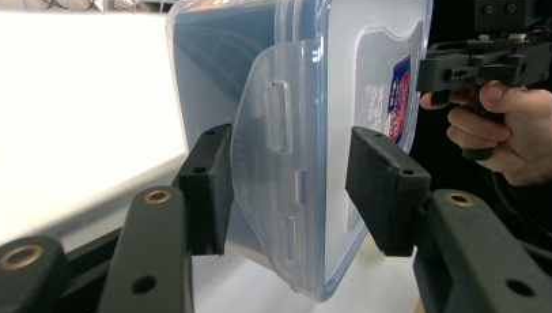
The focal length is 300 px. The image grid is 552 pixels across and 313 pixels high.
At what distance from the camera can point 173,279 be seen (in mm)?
51

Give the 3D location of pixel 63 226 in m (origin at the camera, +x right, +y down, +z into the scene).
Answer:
(-0.212, 0.070, 0.288)

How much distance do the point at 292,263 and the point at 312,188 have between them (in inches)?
1.91

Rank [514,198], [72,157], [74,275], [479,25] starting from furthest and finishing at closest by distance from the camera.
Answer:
[72,157] → [514,198] → [479,25] → [74,275]

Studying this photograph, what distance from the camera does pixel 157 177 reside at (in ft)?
1.217

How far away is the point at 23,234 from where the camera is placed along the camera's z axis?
270mm

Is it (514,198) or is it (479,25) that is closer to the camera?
(479,25)

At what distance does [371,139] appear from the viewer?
105 mm

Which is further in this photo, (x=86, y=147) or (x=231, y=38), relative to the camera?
(x=86, y=147)

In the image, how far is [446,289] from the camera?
0.226ft

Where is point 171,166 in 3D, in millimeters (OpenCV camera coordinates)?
(-140, 14, 395)

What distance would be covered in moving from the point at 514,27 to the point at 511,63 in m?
0.050

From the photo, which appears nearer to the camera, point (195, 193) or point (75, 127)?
point (195, 193)

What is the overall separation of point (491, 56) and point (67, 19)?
655mm

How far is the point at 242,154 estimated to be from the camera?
135 millimetres

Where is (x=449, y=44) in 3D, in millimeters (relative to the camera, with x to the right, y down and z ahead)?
(159, -103, 271)

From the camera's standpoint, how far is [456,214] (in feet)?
0.228

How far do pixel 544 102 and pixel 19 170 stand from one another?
486mm

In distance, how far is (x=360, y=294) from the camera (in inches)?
16.32

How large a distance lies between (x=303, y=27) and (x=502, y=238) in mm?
81

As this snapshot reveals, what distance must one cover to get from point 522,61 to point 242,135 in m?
0.204

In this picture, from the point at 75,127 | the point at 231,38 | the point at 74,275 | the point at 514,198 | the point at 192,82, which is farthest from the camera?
the point at 75,127

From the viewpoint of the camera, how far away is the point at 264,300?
344 millimetres
